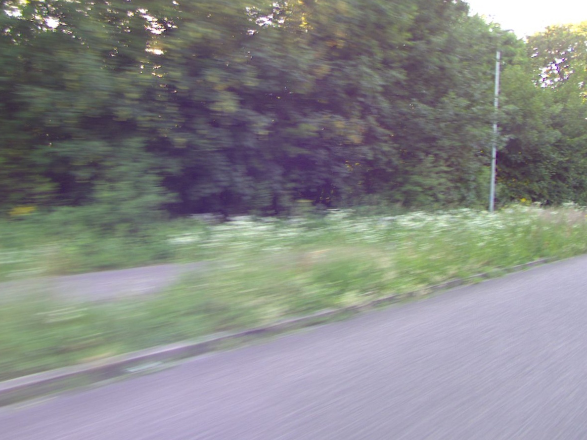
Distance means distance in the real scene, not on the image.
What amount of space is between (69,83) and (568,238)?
1337 centimetres

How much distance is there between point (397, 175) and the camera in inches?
761

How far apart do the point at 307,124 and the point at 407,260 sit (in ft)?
19.3

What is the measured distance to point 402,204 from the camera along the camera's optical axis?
59.3ft

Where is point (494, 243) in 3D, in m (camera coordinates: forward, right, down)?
(11.45, 4.36, 0.47)

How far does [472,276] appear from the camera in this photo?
9402mm

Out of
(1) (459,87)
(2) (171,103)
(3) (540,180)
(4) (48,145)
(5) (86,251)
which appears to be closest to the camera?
(5) (86,251)

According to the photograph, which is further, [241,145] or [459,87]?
[459,87]

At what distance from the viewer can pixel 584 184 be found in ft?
112

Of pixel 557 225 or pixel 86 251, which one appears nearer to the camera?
pixel 86 251

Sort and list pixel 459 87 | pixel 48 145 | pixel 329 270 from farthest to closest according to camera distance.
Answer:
pixel 459 87, pixel 48 145, pixel 329 270

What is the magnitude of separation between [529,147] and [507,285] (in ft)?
75.4

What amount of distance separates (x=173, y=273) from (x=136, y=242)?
8.26 feet

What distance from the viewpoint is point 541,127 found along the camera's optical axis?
31.7 metres

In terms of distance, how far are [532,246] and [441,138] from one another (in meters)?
7.34

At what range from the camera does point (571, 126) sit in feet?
105

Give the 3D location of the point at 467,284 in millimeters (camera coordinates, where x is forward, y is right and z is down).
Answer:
(8982, 2952, 1052)

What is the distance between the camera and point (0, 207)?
440 inches

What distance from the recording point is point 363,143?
1693 cm

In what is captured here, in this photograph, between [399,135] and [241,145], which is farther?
[399,135]

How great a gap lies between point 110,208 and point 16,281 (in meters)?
3.69

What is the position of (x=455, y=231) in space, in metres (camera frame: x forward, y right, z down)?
(10.42, 3.21, 0.21)

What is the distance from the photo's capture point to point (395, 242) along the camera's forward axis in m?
9.68
